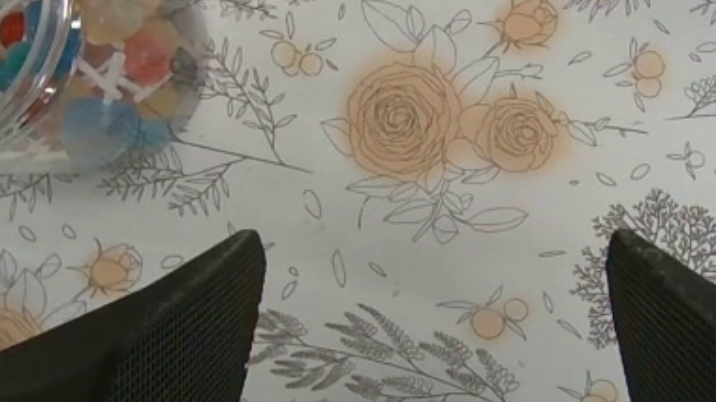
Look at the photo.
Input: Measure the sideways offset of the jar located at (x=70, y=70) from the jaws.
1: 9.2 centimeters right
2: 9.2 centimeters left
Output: 2
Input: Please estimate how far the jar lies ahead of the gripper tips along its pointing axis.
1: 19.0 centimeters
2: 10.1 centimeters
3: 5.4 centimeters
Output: 3
